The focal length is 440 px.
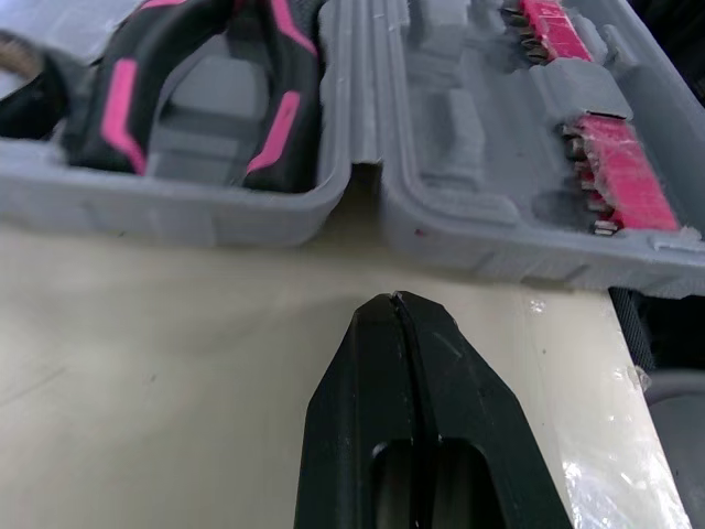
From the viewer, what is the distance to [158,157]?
10.8cm

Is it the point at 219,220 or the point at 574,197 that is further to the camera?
the point at 574,197

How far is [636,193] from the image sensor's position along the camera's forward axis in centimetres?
11.7

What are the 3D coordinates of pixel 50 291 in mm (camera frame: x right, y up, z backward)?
(-70, -6, -98)

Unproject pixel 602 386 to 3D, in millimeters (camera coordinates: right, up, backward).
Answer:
(66, -32, -113)

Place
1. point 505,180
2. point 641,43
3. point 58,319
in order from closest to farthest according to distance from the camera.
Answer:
point 58,319 < point 505,180 < point 641,43

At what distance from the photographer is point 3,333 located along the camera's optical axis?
9.2 centimetres

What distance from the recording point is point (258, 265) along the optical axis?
0.360 ft

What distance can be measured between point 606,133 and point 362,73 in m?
0.078

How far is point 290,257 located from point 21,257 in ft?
0.207

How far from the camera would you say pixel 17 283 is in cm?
9.7

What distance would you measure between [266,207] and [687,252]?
106 mm

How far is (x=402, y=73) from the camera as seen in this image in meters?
0.114

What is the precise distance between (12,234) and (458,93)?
0.130m

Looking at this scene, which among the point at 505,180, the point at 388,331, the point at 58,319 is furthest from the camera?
the point at 505,180

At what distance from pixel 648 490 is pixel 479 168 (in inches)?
3.59

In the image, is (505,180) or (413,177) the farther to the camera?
(505,180)

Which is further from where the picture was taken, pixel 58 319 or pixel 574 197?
pixel 574 197

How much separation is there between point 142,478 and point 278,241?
5.6 centimetres

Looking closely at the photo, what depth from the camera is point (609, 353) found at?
0.118 metres

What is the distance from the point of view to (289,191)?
0.314 feet

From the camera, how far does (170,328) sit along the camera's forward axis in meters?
0.099

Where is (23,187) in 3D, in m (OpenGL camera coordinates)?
(-0.064, 0.015, -0.083)
